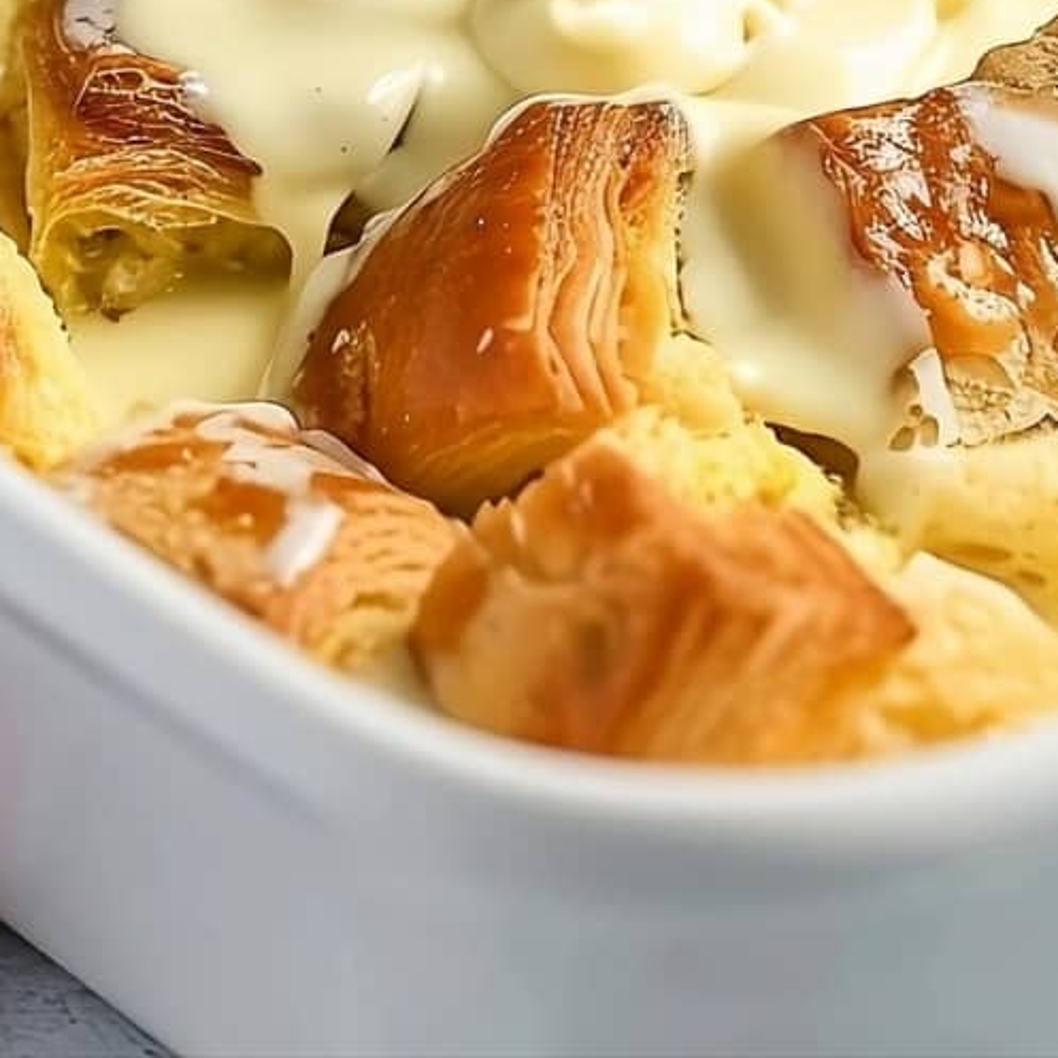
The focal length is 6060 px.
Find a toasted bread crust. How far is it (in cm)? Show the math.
Location: (507, 301)
Endpoints: (369, 458), (675, 111)
Span in the image = √((675 - 369)² + (458 - 111)²) = 463 px
Real span ≈ 3.7 cm
Distance = focal length · real span / span in the image = 6060 · 3.7 / 463 = 48.4 cm
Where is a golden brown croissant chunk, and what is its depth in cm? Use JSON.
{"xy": [716, 626], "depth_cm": 42.7}
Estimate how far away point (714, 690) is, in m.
0.43
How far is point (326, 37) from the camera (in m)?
0.52
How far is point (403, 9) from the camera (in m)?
0.53
